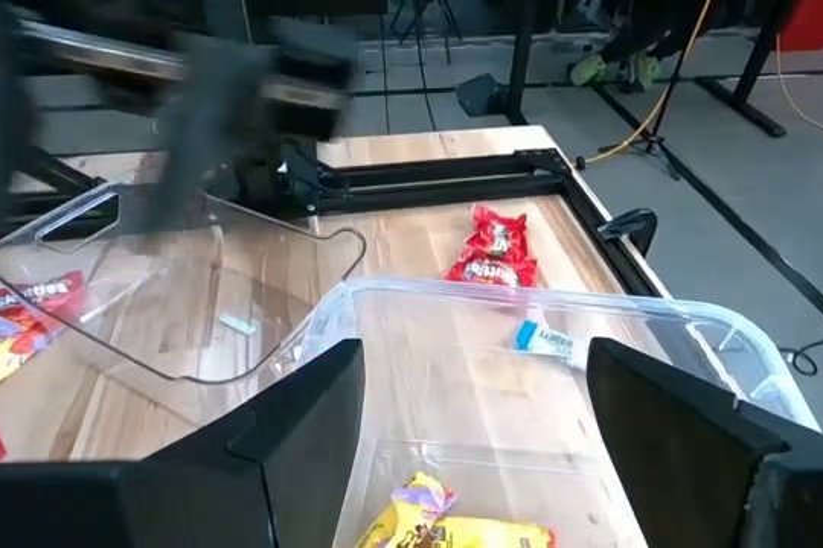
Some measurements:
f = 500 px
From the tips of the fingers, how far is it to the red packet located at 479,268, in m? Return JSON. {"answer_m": 0.40}
